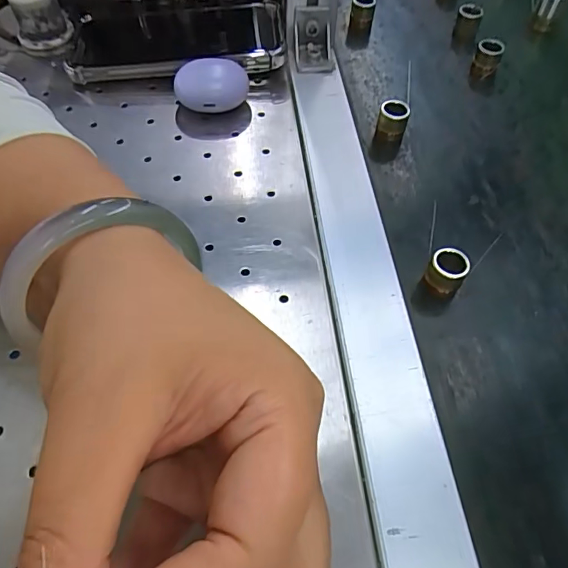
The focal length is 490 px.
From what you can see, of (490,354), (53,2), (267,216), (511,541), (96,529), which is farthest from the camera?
(53,2)

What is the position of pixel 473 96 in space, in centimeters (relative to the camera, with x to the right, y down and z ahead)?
(15.1, -14.9, 39.2)

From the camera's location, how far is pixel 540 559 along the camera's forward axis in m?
0.203

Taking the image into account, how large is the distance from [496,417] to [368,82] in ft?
0.905

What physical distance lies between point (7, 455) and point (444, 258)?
23.9 cm

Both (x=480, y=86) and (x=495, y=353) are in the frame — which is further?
(x=480, y=86)

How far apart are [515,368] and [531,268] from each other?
0.071 metres

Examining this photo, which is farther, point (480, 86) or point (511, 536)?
point (480, 86)

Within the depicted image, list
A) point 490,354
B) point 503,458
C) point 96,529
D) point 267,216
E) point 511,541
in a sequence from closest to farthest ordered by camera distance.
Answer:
point 96,529 → point 511,541 → point 503,458 → point 490,354 → point 267,216

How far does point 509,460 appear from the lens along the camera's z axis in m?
0.228

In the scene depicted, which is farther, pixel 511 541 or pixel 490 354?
pixel 490 354

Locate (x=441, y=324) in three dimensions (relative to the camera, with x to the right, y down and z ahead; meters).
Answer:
(0.087, 0.022, 0.270)

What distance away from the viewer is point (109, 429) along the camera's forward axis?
11.2cm

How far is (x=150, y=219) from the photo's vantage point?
16.7 centimetres

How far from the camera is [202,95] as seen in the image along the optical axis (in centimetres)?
35.0

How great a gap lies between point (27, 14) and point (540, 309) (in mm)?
416

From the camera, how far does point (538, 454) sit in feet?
0.751

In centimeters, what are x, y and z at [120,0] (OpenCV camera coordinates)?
(-13.5, -23.4, 40.7)

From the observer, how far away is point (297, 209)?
30.7cm

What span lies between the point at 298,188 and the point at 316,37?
0.494 ft

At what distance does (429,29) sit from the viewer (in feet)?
1.451

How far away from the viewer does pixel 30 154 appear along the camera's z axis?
8.03 inches

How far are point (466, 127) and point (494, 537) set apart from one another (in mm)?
278
